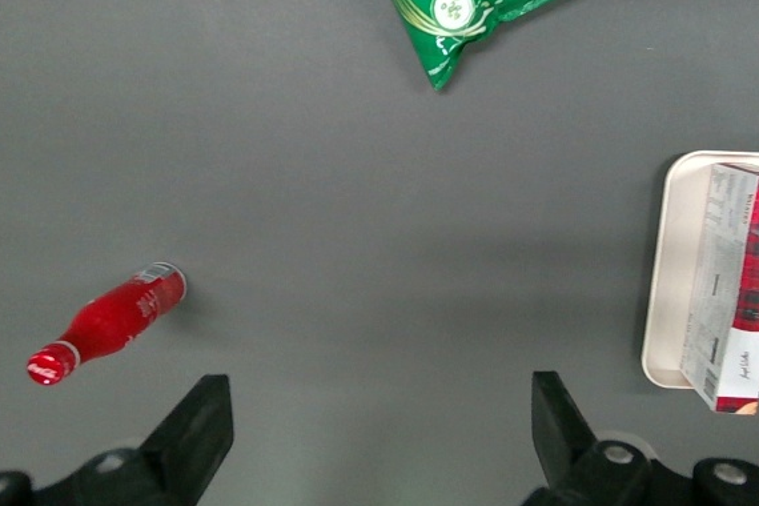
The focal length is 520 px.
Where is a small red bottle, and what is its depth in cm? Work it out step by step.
Location: (105, 322)
Edges: (90, 302), (121, 348)
Apparent size = √((121 − 90)² + (348 − 302)²) = 55 px
Actual size ≈ 5.0 cm
Distance = focal length × actual size ÷ apparent size = 520 × 5.0 ÷ 55 = 47.3 cm
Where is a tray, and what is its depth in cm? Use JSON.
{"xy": [659, 284], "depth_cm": 55.6}
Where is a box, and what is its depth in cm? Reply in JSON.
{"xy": [739, 284], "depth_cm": 47.4}
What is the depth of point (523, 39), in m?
0.507
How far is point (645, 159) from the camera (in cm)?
53.0
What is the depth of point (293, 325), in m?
0.576
